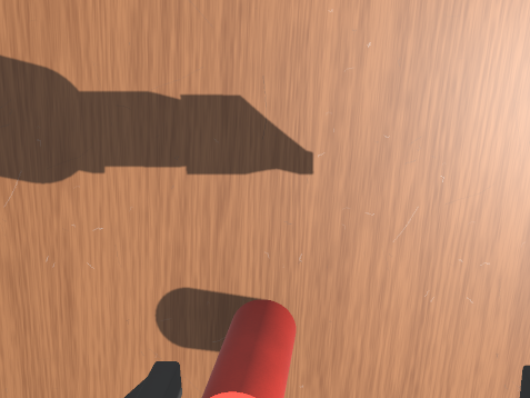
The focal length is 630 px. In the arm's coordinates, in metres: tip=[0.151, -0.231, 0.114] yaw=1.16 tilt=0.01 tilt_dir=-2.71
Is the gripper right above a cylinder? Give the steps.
Cylinder: pixel (253, 355)
Going straight down, the gripper lands at: (353, 198)
Error right in the image ≈ -0.042 m
Error up in the image ≈ -0.056 m
Image right, in the arm's axes = (cos(yaw), sin(yaw)) = (cos(1.16), sin(1.16)) = (0.399, 0.917)
Image up, in the arm's axes = (-sin(yaw), cos(yaw)) = (-0.917, 0.399)
Move = error right · image right + error up · image up = -0.042 · (0.399, 0.917) + (-0.056) · (-0.917, 0.399) = (0.035, -0.061) m
New position = tip + move = (0.151, -0.231) + (0.035, -0.061) = (0.186, -0.292) m
Length of the move = √(0.035² + (-0.061)²) = 0.070 m
Lined up (within 0.02 m)? 0.070 ≥ 0.02, so no
